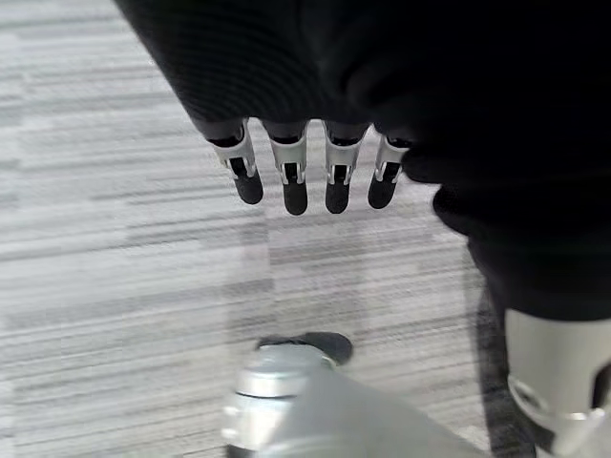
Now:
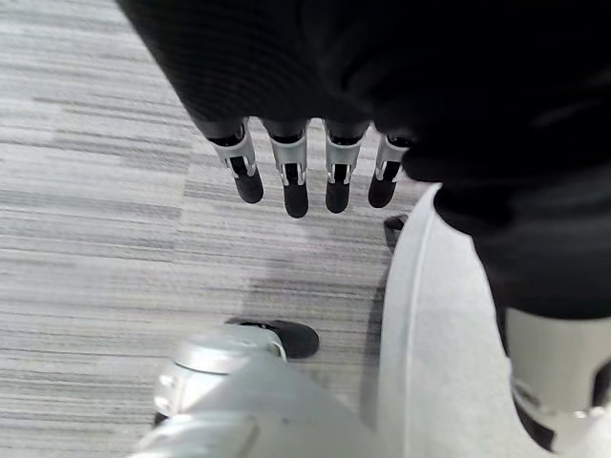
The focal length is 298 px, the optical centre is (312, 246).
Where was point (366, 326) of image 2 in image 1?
[474, 351]
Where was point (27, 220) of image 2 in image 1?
[127, 327]
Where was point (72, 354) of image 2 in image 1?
[210, 444]
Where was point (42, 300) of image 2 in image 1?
[167, 400]
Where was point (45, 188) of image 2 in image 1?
[135, 290]
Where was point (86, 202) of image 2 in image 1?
[180, 294]
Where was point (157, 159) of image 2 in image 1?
[235, 234]
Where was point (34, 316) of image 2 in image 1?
[164, 418]
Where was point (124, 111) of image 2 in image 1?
[189, 190]
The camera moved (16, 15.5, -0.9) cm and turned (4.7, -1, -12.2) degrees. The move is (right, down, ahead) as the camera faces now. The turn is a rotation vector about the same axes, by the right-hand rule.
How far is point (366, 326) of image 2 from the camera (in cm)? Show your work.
Same point in image 1: (474, 351)
Lens distortion: small
Without the rotation = (474, 351) rotated by (-4.7, 1, 12.2) degrees = (457, 415)
Shift in x = 457 - 366 = 91 px
Pixels from centre = 457 - 312 = 145 px
Depth = (focal length * move right - pixels from centre * move ahead) / shift = (298 * 16 - 145 * (-0.9)) / 91 = (4768 - (-130.5)) / 91 = 4898.5 / 91 = 53.8 cm
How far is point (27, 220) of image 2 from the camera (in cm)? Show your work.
Same point in image 1: (127, 327)
Lens distortion: small
Without the rotation = (127, 327) rotated by (-4.7, 1, 12.2) degrees = (115, 311)
Shift in y = 311 - 220 = 91 px
Pixels from centre = 311 - 246 = 65 px
Depth = (focal length * move down - pixels from centre * move ahead) / shift = (298 * 15.5 - 65 * (-0.9)) / 91 = (4619 - (-58.5)) / 91 = 4677.5 / 91 = 51.4 cm
